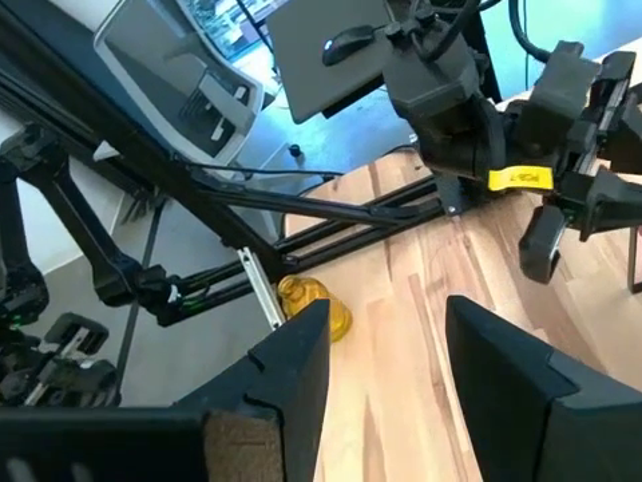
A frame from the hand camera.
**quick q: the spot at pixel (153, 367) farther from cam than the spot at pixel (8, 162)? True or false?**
true

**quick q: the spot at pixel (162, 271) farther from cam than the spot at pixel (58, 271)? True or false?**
false

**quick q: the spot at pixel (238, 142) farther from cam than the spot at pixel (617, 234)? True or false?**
true

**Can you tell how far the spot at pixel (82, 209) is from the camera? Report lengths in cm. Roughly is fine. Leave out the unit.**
73

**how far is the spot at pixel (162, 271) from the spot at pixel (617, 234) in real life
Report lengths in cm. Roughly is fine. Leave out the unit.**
73

